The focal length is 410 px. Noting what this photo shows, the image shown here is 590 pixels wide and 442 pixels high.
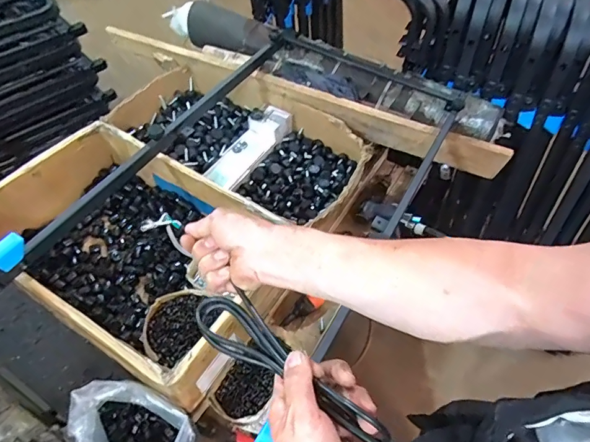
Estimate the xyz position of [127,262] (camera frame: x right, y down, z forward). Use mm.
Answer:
(-357, 88, 869)

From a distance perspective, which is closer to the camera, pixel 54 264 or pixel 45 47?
pixel 54 264

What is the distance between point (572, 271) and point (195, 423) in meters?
0.662

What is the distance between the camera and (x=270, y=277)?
433mm

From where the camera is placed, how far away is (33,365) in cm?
76.3

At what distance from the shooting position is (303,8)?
1.352 meters

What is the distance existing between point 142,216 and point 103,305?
0.216 meters

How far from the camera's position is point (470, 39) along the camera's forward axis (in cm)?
101.2

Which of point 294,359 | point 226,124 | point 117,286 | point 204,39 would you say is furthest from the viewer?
point 204,39

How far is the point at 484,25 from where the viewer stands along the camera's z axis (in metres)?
1.021

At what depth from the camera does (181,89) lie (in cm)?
112.8

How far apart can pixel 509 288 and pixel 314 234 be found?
0.189 meters

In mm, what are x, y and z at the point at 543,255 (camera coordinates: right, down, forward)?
(213, 29, 349)

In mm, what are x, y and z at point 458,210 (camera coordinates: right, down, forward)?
(767, -48, 1911)

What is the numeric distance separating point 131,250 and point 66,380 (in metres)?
0.275

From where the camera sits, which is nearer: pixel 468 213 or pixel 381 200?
pixel 381 200

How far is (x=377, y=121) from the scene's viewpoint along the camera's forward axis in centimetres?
99.0

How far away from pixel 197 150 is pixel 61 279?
0.430m

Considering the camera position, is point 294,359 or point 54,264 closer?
point 294,359

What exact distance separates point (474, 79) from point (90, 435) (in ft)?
3.686

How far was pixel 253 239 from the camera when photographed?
435 millimetres

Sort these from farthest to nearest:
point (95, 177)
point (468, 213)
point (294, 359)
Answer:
point (468, 213)
point (95, 177)
point (294, 359)

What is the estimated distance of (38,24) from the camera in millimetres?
1321
